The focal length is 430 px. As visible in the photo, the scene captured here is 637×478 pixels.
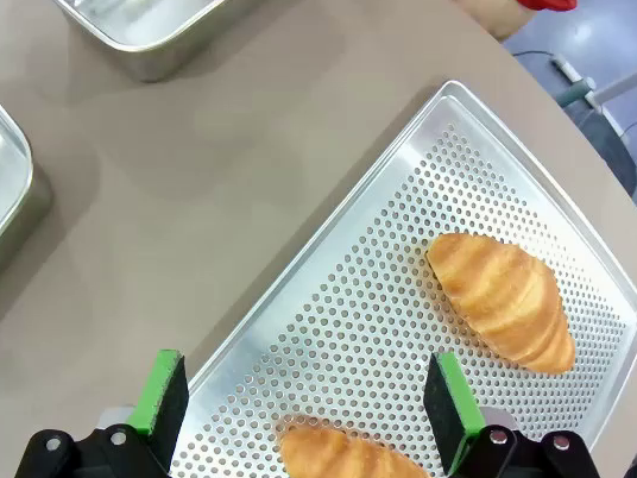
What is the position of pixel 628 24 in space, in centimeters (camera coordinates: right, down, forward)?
(178.6, -121.8, 177.9)

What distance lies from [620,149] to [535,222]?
99.4cm

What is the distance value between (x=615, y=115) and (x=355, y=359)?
1974mm

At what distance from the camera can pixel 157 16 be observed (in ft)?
0.873

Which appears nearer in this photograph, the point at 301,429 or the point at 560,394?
the point at 301,429

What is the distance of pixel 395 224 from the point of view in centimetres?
28.5

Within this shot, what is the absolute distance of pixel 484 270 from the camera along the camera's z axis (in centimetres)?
25.4

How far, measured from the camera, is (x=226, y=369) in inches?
9.72

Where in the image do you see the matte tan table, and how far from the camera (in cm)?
(227, 177), 26.5 cm

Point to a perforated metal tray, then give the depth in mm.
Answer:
[380, 284], 276 mm

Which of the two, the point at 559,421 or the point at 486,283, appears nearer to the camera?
the point at 486,283

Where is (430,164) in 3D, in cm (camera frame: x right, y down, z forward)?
(8.0, -5.3, 29.7)

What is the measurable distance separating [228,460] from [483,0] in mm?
472

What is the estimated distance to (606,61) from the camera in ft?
5.401

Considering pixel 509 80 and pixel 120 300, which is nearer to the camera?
pixel 120 300

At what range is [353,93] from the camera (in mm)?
293

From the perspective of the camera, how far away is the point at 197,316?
9.81 inches

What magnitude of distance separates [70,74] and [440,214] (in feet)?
0.914

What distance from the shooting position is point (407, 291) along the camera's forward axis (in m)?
0.280
